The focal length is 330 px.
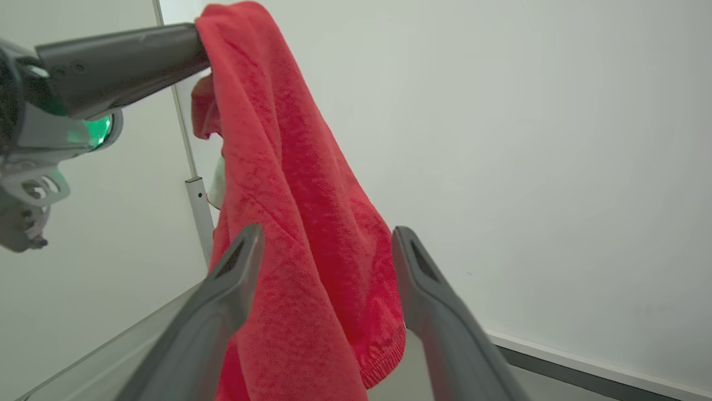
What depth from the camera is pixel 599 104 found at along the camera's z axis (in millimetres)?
496

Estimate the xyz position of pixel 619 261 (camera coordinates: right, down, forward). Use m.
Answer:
(0.430, 0.100, 0.546)

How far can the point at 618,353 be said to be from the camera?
1.934 ft

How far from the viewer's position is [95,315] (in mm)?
644

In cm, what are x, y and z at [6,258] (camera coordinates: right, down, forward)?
(-62.3, 10.3, 50.8)

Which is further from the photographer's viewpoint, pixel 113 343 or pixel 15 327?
pixel 113 343

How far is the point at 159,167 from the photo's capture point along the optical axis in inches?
30.07

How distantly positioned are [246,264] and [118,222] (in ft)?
2.549

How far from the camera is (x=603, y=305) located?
579 millimetres

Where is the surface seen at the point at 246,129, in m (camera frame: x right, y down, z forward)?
(-0.042, -0.027, 0.122)

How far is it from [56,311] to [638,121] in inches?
41.49

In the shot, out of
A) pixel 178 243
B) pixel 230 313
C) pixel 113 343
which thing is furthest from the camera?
pixel 178 243

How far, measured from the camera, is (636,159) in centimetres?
49.3

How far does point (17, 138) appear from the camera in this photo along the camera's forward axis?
0.091 meters

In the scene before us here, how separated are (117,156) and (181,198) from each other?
184 mm

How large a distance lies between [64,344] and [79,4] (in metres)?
0.678

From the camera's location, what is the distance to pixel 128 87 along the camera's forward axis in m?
0.117

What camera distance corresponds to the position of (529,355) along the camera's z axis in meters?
0.672

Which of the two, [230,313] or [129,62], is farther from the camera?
[129,62]

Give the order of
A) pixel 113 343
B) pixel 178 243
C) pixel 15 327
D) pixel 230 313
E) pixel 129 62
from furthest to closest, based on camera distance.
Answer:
pixel 178 243 → pixel 113 343 → pixel 15 327 → pixel 129 62 → pixel 230 313

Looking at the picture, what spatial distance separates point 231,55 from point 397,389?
0.703 m

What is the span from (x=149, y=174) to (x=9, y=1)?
389 mm

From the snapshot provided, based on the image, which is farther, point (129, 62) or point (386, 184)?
point (386, 184)
